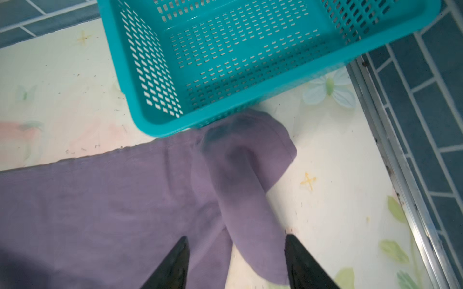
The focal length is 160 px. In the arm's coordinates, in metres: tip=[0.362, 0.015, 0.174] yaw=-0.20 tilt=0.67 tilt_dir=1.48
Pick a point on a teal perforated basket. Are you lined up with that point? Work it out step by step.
Teal perforated basket: at (205, 57)
Going straight down, the gripper lands at: (242, 205)
Gap right in the image ≈ -0.067 m
Gap up in the image ≈ 0.244 m
Image right, in the arm's axes = (cos(yaw), sin(yaw)) = (cos(-0.20), sin(-0.20)) = (0.980, -0.199)
Image up, in the arm's axes = (-sin(yaw), cos(yaw)) = (0.199, 0.980)
Move = gap right · image right + gap up · image up = -0.067 · (0.980, -0.199) + 0.244 · (0.199, 0.980) = (-0.017, 0.252) m
Target = tip + move = (0.362, 0.015) + (-0.017, 0.252) = (0.345, 0.267) m
Length of the move = √((-0.017)² + 0.252²) = 0.253 m
Lined up (within 0.02 m)? 0.253 ≥ 0.02, so no
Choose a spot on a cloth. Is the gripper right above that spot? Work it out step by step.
Cloth: at (97, 215)
Going straight down, the gripper lands at: (242, 205)
Gap right in the image ≈ -0.240 m
Gap up in the image ≈ -0.018 m
Image right, in the arm's axes = (cos(yaw), sin(yaw)) = (cos(-0.20), sin(-0.20)) = (0.980, -0.199)
Image up, in the arm's axes = (-sin(yaw), cos(yaw)) = (0.199, 0.980)
Move = gap right · image right + gap up · image up = -0.240 · (0.980, -0.199) + (-0.018) · (0.199, 0.980) = (-0.239, 0.030) m
Target = tip + move = (0.362, 0.015) + (-0.239, 0.030) = (0.123, 0.045) m
Length of the move = √((-0.239)² + 0.030²) = 0.241 m
Lined up (within 0.02 m)? 0.241 ≥ 0.02, so no
